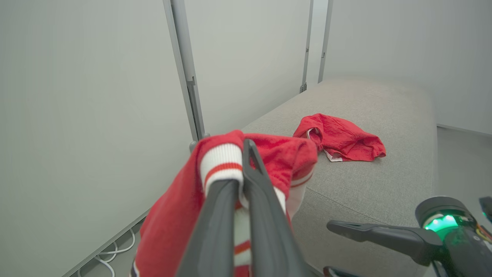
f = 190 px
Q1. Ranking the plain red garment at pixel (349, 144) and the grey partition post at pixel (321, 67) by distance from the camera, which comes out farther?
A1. the grey partition post

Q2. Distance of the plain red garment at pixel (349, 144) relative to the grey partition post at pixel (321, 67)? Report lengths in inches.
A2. 42.2 in

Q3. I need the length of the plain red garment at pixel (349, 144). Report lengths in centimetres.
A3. 19.6 cm

